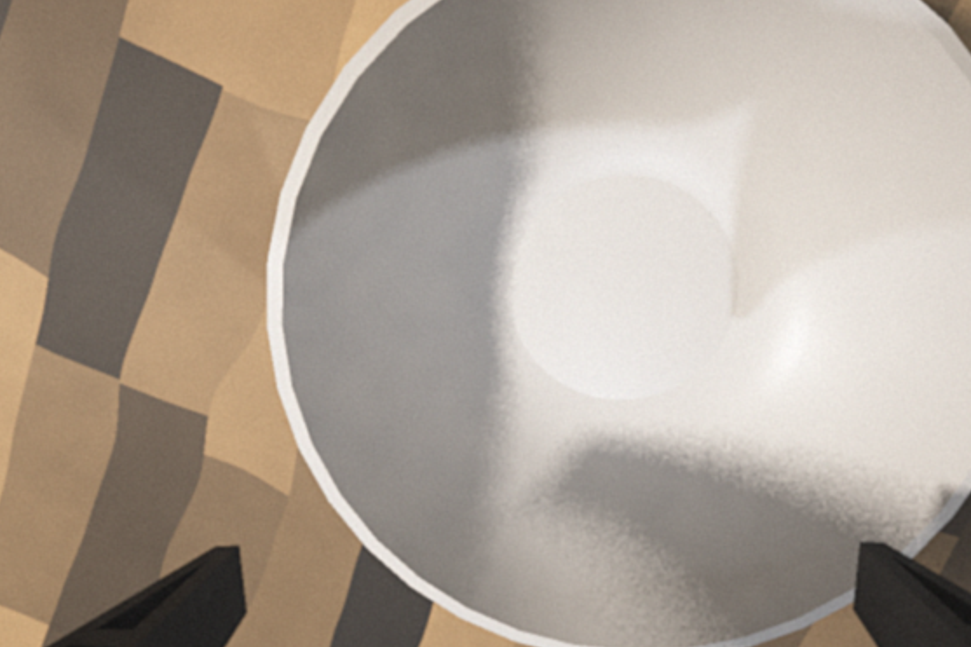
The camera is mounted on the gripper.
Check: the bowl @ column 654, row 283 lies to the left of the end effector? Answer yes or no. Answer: No.
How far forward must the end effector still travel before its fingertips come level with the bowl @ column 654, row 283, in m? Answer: About 0.073 m.
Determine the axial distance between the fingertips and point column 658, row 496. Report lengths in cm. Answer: About 6.0 cm.
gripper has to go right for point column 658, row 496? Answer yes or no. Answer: Yes.
